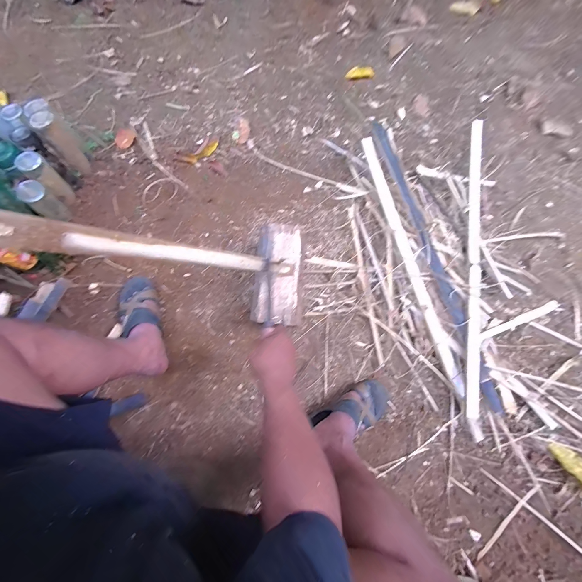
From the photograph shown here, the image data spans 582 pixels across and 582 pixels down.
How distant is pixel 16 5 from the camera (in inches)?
46.73

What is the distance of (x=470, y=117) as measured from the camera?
1.00 m

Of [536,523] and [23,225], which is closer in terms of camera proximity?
[23,225]

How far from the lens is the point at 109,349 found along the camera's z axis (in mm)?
587

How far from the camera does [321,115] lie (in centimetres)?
101.4

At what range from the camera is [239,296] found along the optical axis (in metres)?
0.84

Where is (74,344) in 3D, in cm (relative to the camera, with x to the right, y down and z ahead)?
(-38.0, 9.3, 49.5)

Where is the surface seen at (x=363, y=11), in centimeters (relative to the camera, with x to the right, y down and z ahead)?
(29.7, -114.5, 115.8)

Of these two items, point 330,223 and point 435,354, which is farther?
point 330,223

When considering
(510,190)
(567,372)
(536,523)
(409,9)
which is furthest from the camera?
(409,9)

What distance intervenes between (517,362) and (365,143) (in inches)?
30.46

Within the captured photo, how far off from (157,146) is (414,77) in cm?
97.5

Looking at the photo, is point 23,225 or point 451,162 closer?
point 23,225

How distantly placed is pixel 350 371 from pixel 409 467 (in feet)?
0.88

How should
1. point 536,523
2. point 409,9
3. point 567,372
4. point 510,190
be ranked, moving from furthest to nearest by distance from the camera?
point 409,9 → point 510,190 → point 567,372 → point 536,523

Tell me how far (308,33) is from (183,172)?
31.06 inches

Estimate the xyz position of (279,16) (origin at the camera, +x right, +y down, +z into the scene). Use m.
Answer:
(-0.045, -1.120, 1.155)

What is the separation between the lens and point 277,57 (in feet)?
3.58

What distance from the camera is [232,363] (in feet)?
2.58

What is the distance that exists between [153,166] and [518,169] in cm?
121.8

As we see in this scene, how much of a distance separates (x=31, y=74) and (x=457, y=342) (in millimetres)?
1723

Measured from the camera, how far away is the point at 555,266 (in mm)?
855

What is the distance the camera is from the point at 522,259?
853mm
